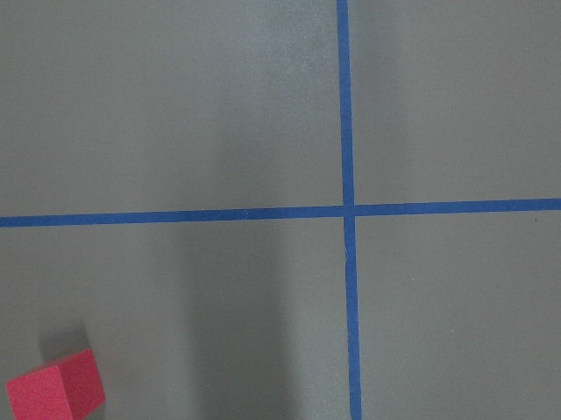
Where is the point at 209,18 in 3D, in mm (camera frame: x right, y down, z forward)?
(-67, -181, 385)

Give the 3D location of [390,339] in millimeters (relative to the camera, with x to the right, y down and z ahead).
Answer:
(98, 117, 360)

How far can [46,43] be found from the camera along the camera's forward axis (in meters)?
0.398

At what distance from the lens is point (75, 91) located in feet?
1.288

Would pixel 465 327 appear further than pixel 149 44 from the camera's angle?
No

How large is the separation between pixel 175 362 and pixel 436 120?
32.5cm

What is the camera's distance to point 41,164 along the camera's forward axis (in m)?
0.392

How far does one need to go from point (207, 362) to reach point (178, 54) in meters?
0.291

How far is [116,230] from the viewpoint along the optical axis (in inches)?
15.08

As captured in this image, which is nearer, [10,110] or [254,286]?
[254,286]

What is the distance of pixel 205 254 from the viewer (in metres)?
0.376

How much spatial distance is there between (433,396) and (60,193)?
0.392 metres

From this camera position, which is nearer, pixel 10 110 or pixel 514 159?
pixel 514 159

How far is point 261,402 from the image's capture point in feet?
1.202

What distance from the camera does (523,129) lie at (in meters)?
0.356

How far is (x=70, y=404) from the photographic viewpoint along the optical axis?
12.96 inches

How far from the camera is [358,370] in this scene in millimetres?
361

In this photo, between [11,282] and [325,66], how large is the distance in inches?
14.30

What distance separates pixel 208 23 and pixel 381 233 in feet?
0.840

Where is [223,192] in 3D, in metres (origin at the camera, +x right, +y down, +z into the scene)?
(-0.053, -0.015, 0.376)

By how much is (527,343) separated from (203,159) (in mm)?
332
